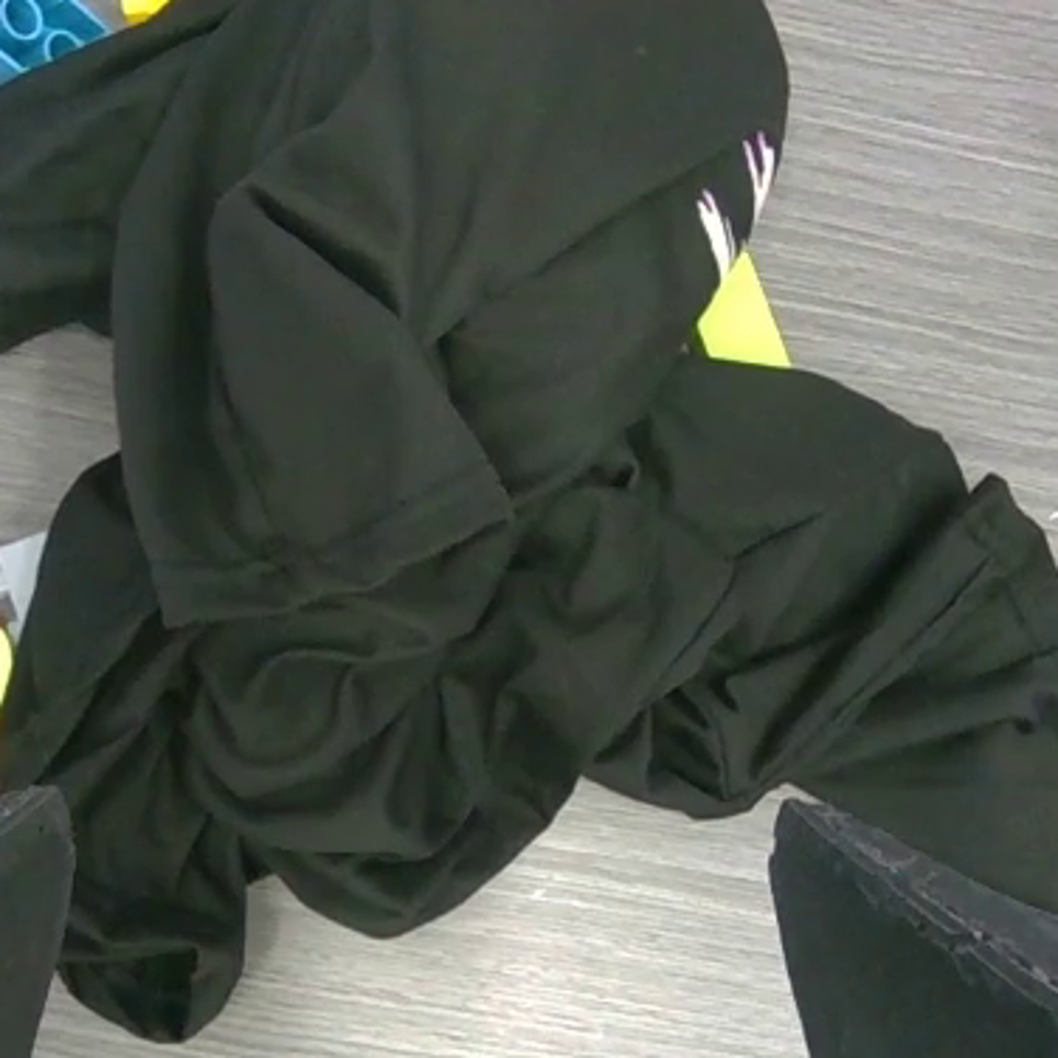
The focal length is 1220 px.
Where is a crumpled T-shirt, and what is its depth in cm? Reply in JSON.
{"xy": [429, 474], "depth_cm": 29.9}
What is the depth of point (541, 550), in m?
0.34
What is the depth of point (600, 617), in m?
0.34
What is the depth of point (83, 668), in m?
0.30
